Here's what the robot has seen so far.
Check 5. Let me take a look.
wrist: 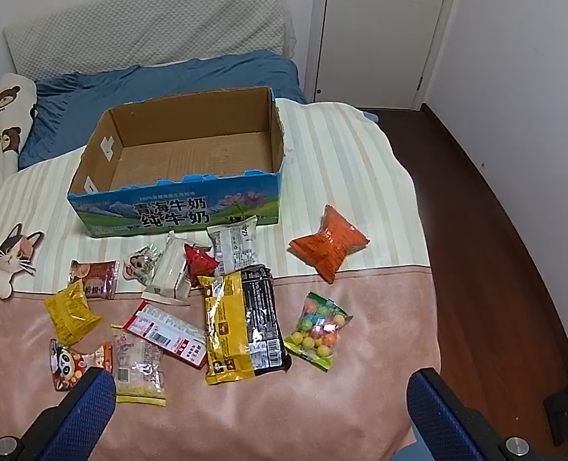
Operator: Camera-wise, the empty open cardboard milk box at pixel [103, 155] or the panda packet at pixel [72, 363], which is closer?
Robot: The panda packet
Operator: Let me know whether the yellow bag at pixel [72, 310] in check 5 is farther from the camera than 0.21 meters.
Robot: Yes
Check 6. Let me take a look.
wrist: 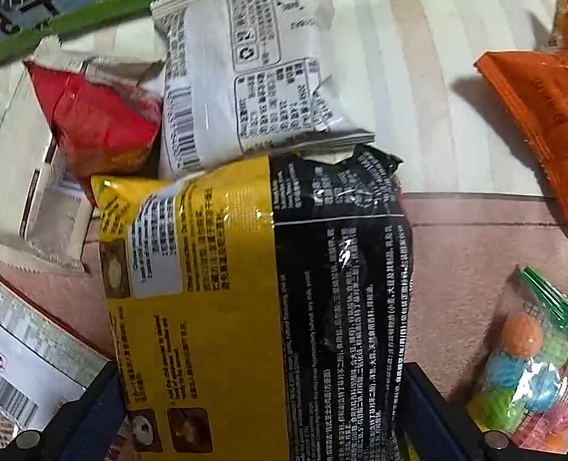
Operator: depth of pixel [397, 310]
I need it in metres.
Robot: 0.095 meters
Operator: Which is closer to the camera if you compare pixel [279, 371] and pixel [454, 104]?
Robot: Pixel [279, 371]
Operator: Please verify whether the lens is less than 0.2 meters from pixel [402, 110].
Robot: Yes
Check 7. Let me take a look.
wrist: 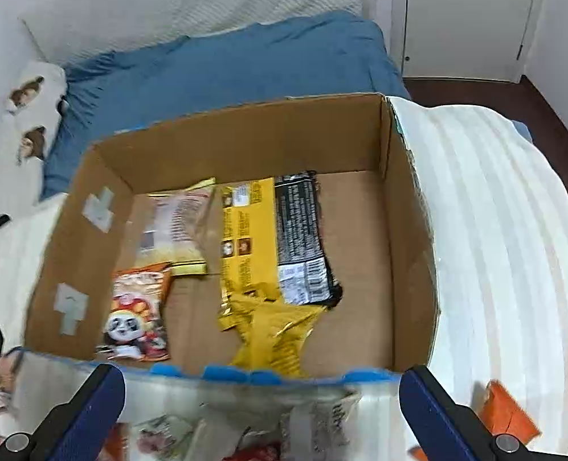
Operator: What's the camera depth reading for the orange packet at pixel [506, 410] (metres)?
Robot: 0.215 meters
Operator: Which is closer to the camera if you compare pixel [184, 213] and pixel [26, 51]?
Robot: Pixel [184, 213]
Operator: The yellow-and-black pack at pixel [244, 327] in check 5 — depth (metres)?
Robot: 0.503 meters
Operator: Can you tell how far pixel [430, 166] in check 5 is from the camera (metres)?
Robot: 2.016 meters
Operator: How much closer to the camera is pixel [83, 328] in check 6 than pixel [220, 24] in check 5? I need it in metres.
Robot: 1.467 meters
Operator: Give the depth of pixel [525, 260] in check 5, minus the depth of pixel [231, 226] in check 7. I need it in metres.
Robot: 1.342 meters
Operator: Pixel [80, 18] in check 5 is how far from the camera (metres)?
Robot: 1.358 meters
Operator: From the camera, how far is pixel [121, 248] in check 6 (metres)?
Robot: 0.098 meters
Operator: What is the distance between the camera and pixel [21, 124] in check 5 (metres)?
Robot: 1.192 meters
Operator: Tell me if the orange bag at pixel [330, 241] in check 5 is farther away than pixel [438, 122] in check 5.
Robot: No
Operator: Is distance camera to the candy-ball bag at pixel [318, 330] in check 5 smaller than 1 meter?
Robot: Yes
